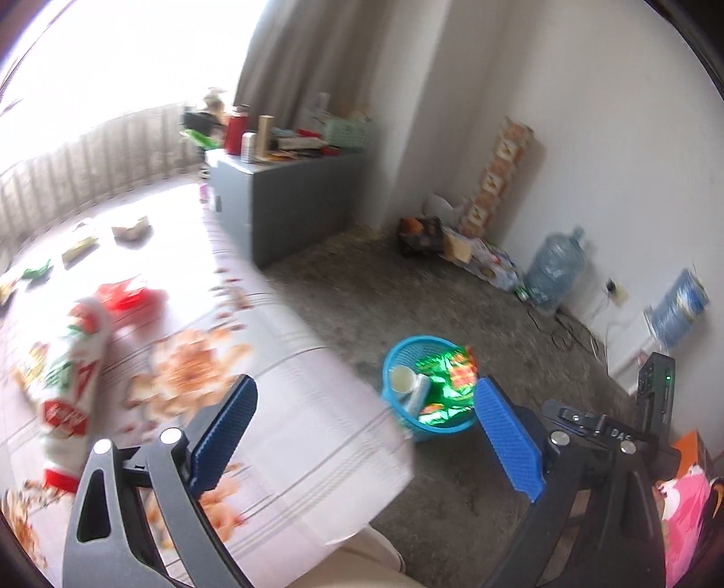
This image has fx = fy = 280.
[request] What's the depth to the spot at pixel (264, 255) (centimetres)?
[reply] 99.0
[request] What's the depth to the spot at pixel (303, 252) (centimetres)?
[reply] 115.6
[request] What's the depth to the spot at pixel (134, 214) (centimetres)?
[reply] 32.8
